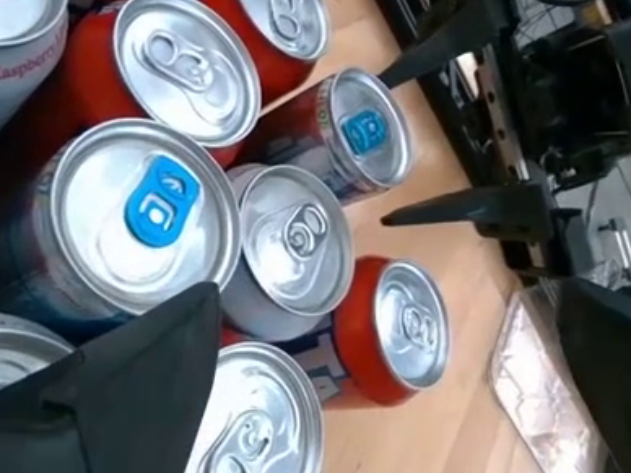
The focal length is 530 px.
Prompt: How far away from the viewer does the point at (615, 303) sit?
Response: 3.6 in

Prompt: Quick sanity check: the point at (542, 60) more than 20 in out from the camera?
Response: No

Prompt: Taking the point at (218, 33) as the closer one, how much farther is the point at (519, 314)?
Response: 15.0 in

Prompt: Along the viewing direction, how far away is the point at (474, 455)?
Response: 17.2 in

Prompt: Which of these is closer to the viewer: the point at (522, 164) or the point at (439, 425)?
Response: The point at (522, 164)

